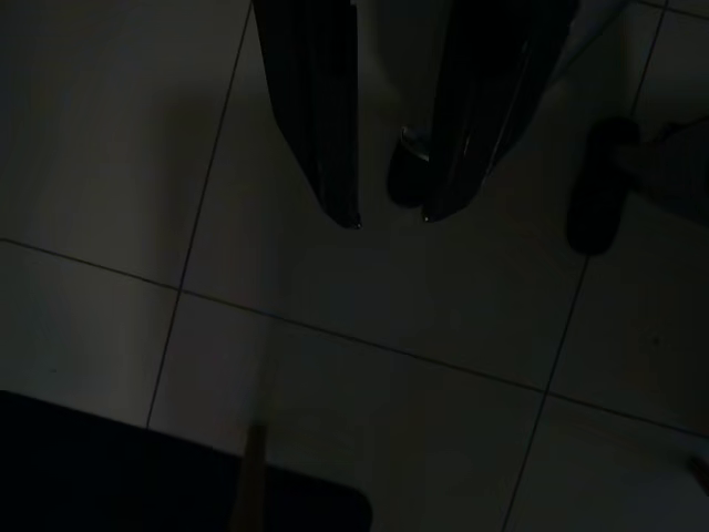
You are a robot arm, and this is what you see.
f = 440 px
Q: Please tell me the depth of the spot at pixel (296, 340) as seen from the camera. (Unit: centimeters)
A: 65.9cm.
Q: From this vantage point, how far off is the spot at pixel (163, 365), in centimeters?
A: 66.5cm.
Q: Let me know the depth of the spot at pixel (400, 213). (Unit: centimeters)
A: 63.9cm.
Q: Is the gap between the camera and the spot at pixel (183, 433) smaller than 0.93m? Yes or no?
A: Yes.
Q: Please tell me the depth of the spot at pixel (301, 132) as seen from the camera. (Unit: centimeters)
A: 7.7cm.
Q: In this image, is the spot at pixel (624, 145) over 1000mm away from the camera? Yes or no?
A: No.
